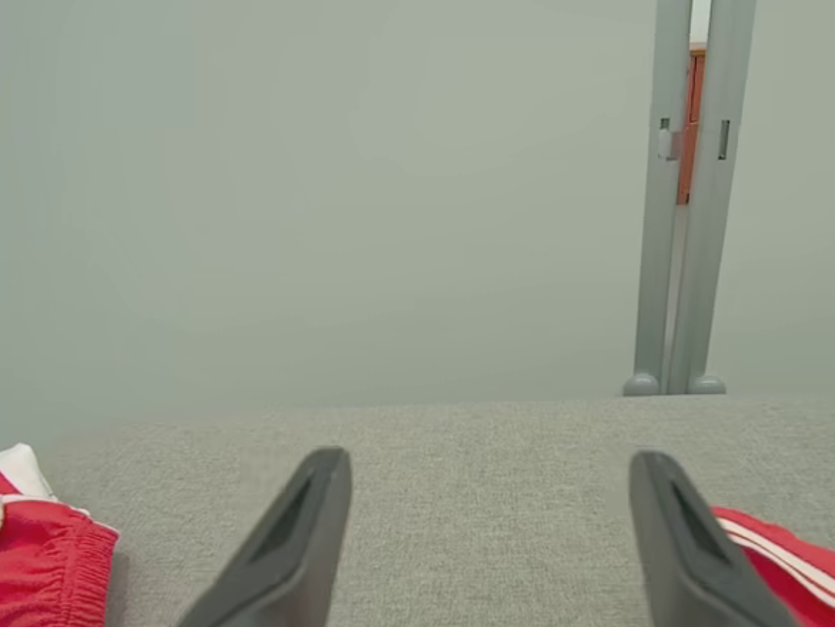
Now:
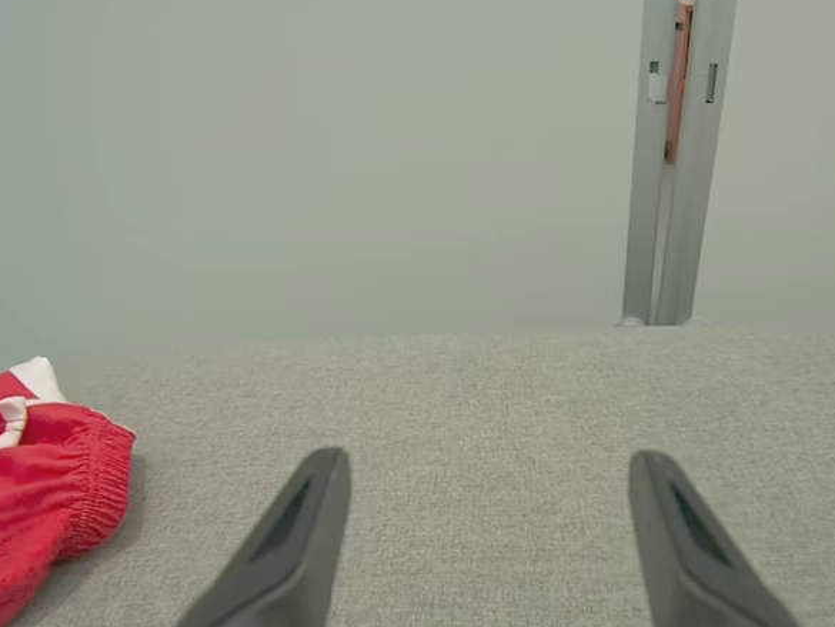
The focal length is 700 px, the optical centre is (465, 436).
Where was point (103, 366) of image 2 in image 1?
[93, 442]
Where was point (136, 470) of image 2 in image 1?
[117, 574]
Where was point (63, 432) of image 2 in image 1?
[40, 535]
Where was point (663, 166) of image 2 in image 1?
[674, 212]
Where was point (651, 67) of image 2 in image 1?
[661, 124]
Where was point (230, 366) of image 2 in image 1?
[225, 445]
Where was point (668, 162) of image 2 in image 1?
[680, 207]
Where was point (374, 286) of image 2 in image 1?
[379, 342]
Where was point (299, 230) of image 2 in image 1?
[302, 287]
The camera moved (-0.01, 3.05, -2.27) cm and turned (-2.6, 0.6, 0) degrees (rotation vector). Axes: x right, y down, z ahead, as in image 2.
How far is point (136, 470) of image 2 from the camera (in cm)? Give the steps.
Same point in image 1: (117, 574)
Lens distortion: small
Corrected for the turn = (117, 574) rotated by (2.6, -0.6, 0) degrees = (111, 542)
Disparity in y = 542 − 470 = 72 px
Pixels from centre = 542 − 436 = 106 px
Depth = (focal length × move down − pixels from centre × move ahead) / disparity = (700 × 3.05 − 106 × (-2.27)) / 72 = (2135 − (-240.62)) / 72 = 2375.62 / 72 = 33.0 cm
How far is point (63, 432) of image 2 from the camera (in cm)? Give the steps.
Same point in image 1: (40, 535)
Lens distortion: small
Corrected for the turn = (40, 535) rotated by (2.6, -0.6, 0) degrees = (32, 503)
Disparity in y = 503 − 432 = 71 px
Pixels from centre = 503 − 436 = 67 px
Depth = (focal length × move down − pixels from centre × move ahead) / disparity = (700 × 3.05 − 67 × (-2.27)) / 71 = (2135 − (-152.09)) / 71 = 2287.09 / 71 = 32.2 cm
